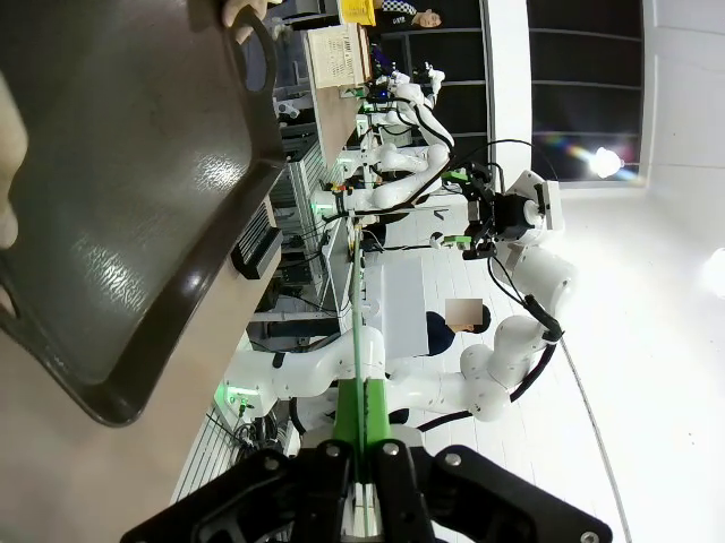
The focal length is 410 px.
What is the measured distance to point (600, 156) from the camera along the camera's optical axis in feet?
16.37

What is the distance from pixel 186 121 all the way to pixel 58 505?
419mm

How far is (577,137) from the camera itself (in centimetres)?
504.6

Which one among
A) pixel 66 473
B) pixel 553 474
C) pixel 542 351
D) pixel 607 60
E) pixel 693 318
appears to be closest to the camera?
pixel 66 473

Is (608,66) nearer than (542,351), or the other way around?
(542,351)

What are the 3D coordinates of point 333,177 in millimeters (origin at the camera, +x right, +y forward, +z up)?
(-177, 2357, 587)

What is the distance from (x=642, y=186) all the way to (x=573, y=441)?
4445 millimetres

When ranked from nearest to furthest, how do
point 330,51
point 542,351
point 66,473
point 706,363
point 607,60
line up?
1. point 66,473
2. point 542,351
3. point 330,51
4. point 706,363
5. point 607,60

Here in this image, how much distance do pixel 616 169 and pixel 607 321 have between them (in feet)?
9.51

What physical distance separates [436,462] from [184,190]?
0.36 metres

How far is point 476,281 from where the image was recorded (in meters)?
4.02

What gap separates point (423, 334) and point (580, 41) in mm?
4869

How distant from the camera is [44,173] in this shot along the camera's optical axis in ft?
0.70

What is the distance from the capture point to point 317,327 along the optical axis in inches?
91.34

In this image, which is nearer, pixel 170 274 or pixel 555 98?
pixel 170 274

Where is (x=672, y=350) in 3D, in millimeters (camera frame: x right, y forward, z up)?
(2741, 2858, -654)

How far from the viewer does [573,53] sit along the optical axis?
443.4 centimetres

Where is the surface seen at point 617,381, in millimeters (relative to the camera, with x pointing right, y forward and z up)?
(2070, 2807, -858)

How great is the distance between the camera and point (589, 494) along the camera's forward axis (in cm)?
216.4

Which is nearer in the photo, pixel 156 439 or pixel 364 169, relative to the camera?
pixel 156 439

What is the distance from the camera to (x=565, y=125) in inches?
196.59

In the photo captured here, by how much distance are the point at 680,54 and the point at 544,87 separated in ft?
6.75

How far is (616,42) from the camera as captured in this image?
4.18 m
